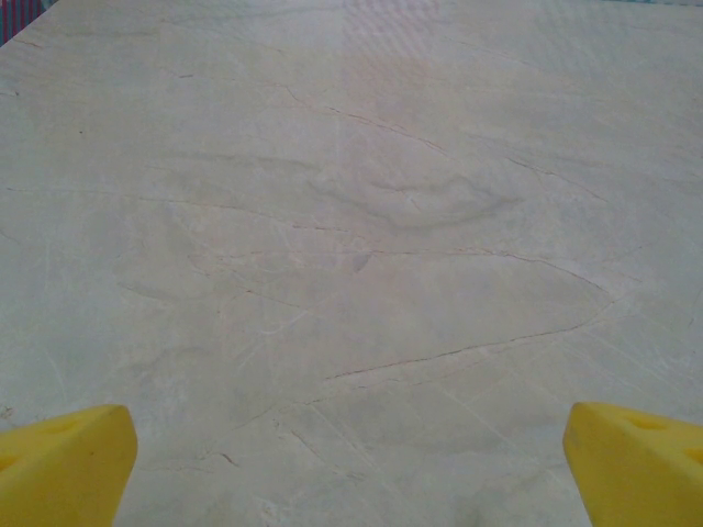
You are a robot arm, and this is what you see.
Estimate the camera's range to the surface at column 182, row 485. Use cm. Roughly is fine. 13 centimeters.
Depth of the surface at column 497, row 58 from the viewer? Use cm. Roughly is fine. 28 centimeters.
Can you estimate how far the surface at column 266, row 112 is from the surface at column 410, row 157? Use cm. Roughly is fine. 9 centimeters.
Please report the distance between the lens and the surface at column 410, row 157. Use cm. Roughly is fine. 22 centimeters.
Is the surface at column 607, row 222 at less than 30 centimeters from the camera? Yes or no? Yes.
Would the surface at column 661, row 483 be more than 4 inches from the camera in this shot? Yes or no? No.
